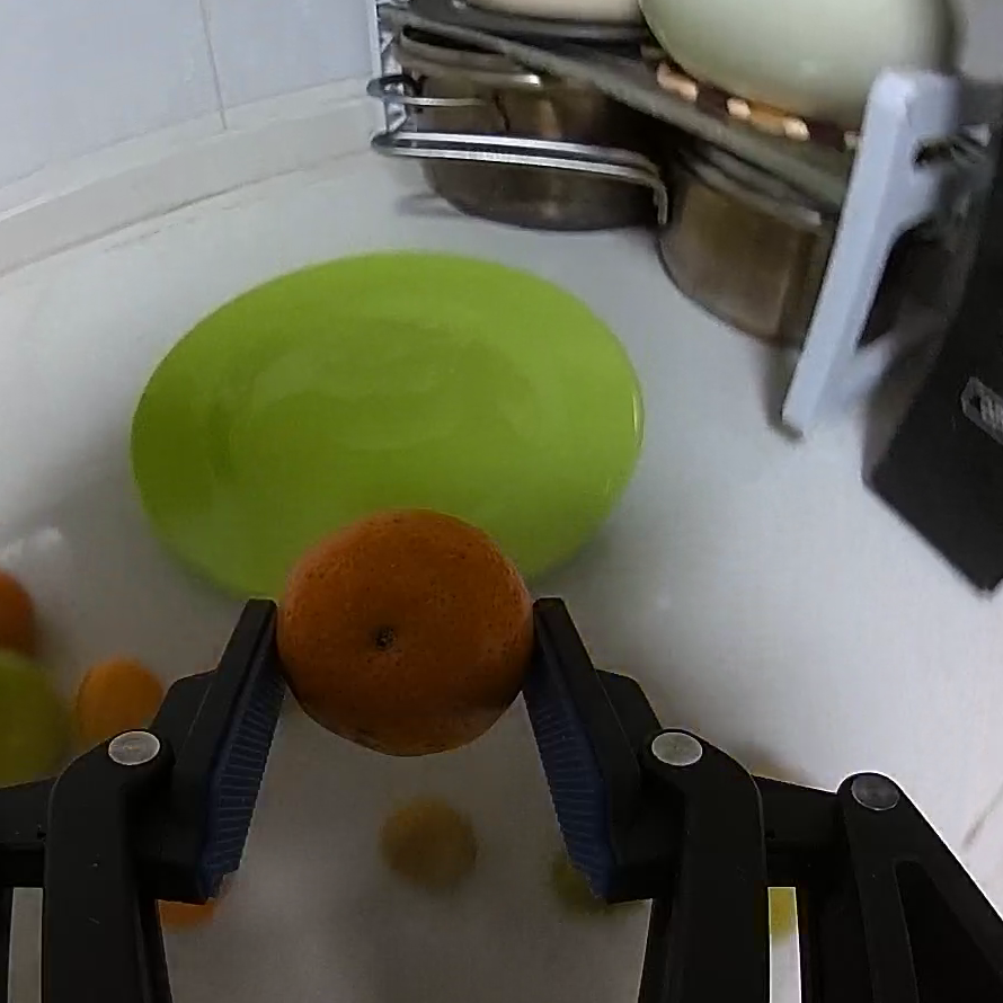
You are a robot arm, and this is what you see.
Q: Would you mind estimating how wide the orange at column 402, row 642 is (millimeters)?
A: 39 millimeters
Q: Distance of the orange at column 402, row 642 relative to the green plate at column 365, row 383 (millimeters)?
A: 233 millimeters
Q: Is the green plate nearer to the camera than the orange at column 402, row 642, or the other way round?
A: The orange
